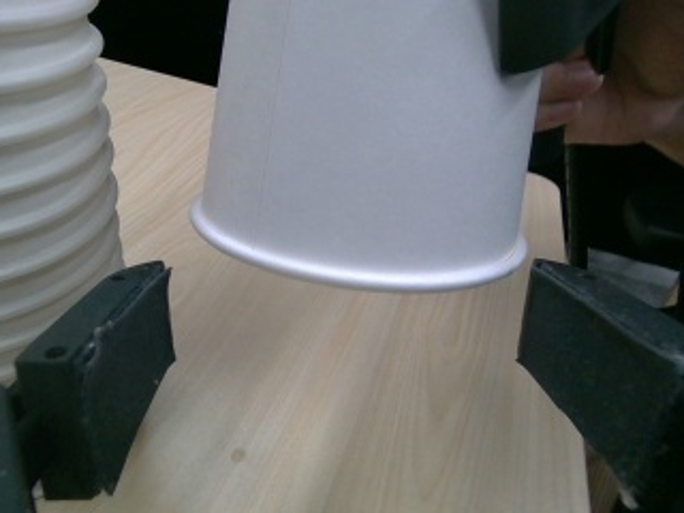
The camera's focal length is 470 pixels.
depth separation pixel <439, 452> to pixel <422, 345>: 2.1 inches.
which farther pixel <456, 26> vs pixel <387, 379>: Pixel <387, 379>.
pixel <464, 340> camera range: 11.3 inches.
nearer item, pixel <58, 253> vs pixel <13, 52>: Pixel <13, 52>.
3D dist pixel <464, 340> to pixel <13, 52>: 10.2 inches.
